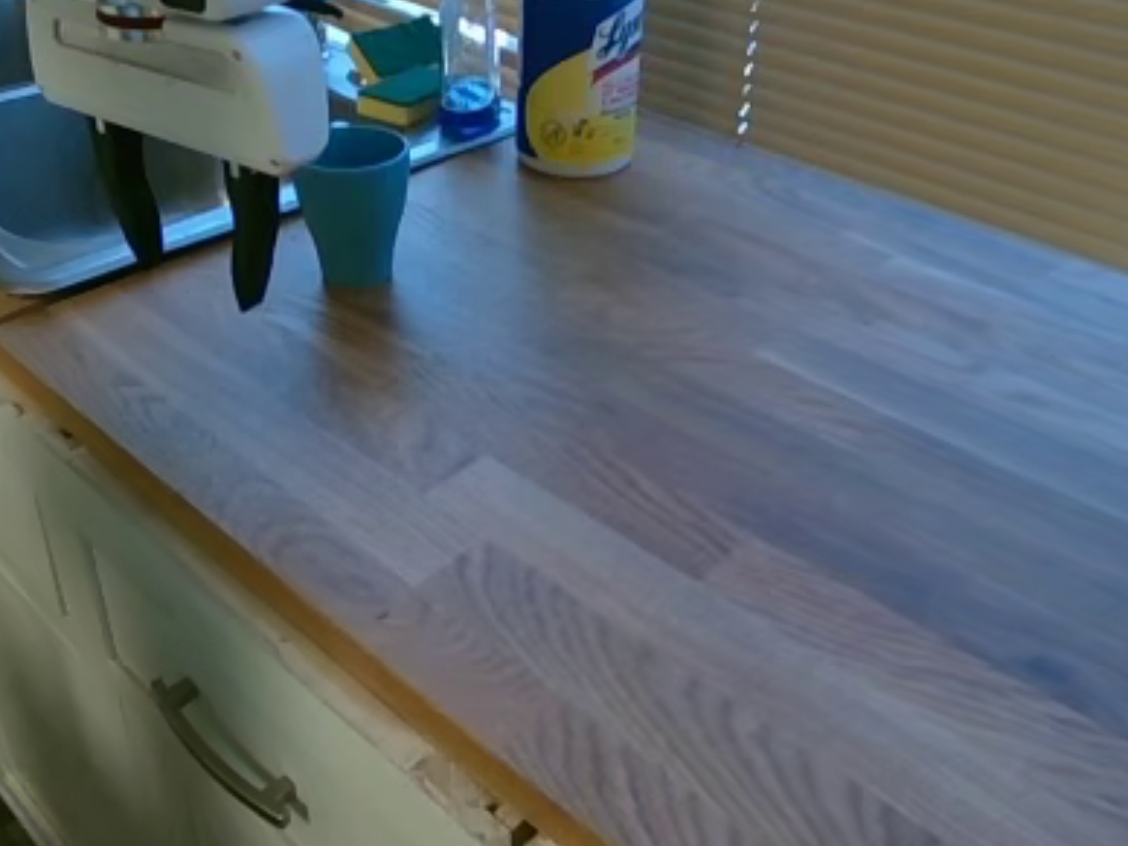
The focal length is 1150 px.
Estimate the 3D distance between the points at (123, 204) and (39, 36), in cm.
10.3
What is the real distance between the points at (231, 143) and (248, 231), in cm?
5.6
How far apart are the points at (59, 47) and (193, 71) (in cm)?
10.6
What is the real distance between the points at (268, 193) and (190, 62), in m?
0.08
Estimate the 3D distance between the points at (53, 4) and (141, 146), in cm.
8.9
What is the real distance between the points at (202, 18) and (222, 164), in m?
0.09
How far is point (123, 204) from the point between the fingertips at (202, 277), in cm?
6.2
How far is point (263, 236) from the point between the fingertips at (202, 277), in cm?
6.8
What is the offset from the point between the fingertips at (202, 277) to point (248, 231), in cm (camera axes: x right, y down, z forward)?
4.0, -2.2, -5.9
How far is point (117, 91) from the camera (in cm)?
62.1
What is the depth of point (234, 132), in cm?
57.9
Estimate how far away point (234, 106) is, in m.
0.57
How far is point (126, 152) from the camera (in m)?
0.66
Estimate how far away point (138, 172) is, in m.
0.67
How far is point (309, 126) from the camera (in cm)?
57.1
